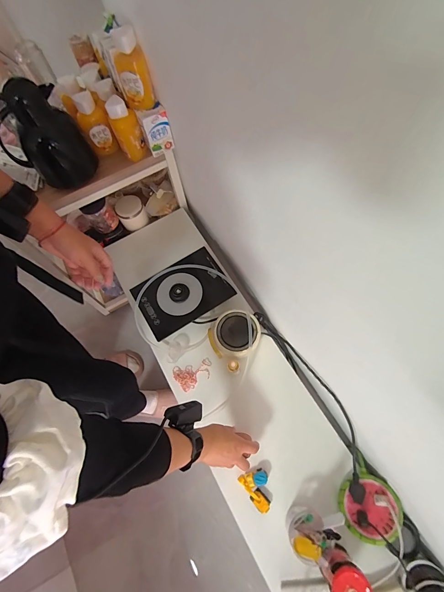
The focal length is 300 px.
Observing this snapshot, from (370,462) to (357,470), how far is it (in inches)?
1.29

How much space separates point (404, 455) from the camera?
0.546 m

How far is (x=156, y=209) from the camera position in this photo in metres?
0.999

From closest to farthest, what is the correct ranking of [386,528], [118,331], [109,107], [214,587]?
[386,528] < [109,107] < [214,587] < [118,331]

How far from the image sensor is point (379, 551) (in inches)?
23.74

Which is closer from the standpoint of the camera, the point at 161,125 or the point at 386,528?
the point at 386,528

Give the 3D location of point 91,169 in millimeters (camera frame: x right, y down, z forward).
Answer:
(-344, -333, 777)

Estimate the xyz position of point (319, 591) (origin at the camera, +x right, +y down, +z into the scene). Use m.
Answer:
(0.193, 0.588, 0.589)

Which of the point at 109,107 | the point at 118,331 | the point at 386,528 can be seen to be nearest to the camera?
the point at 386,528

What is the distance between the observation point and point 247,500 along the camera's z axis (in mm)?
656

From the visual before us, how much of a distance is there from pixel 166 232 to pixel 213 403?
60.5 centimetres

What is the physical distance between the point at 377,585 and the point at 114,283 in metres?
1.232

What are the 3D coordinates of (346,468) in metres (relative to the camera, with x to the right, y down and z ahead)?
(0.275, 0.382, 0.654)

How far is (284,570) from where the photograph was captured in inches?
24.22

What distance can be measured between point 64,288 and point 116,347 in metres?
0.681

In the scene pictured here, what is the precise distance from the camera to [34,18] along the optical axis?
4.772 ft

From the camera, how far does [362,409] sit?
58.5 centimetres

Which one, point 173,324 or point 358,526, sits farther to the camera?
point 173,324

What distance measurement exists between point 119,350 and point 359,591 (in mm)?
1060

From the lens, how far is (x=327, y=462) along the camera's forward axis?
67.3 centimetres

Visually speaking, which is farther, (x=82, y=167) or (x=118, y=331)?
(x=118, y=331)

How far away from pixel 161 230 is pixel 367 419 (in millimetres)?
830

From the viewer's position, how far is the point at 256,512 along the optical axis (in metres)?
0.649
